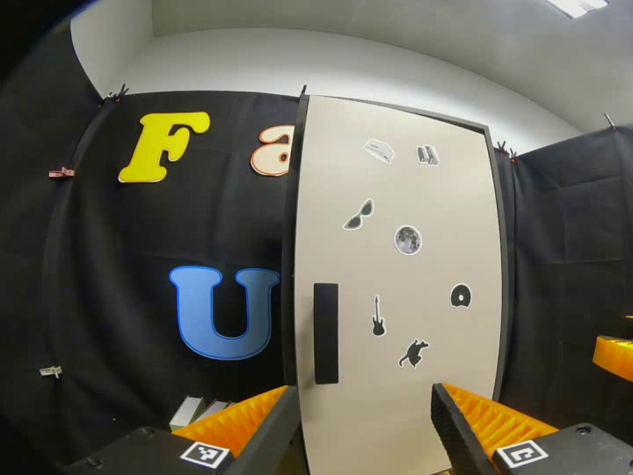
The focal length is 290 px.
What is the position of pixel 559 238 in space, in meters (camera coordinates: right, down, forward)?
(1.030, -0.016, 0.876)

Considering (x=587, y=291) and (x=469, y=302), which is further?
(x=587, y=291)

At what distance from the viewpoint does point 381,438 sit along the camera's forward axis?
30.1 cm

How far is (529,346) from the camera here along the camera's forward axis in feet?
2.842

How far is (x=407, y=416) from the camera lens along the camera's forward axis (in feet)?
1.038

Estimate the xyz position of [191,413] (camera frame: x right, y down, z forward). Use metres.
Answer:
(-0.281, 0.396, 0.433)

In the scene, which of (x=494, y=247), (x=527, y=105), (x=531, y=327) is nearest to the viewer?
(x=494, y=247)

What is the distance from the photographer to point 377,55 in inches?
50.83

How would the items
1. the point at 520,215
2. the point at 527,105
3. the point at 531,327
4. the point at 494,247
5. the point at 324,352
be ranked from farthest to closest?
the point at 527,105
the point at 520,215
the point at 531,327
the point at 494,247
the point at 324,352

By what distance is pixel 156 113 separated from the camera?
84.9 cm

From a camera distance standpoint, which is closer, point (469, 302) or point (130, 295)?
point (469, 302)

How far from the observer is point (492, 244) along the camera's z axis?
0.419 meters

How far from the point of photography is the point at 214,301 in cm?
75.5

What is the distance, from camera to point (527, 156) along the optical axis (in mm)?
1119

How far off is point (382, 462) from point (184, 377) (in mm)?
638

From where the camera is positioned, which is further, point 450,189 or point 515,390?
point 515,390

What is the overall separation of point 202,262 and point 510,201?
53.51 inches

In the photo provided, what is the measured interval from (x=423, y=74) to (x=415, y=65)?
9.5cm

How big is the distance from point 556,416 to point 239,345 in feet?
4.201

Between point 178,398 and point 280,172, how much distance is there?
0.871 m

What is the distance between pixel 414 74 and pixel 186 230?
1488 millimetres

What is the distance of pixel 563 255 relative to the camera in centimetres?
84.2

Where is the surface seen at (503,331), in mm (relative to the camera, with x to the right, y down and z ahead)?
(318, 182, 382)
